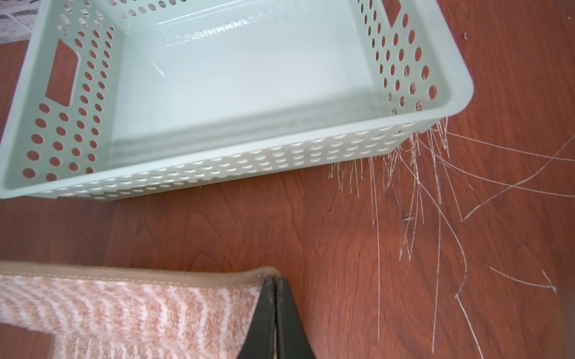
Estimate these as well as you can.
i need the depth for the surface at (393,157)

19.3 centimetres.

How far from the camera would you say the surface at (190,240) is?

20.7 centimetres.

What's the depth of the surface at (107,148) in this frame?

24.2 centimetres.

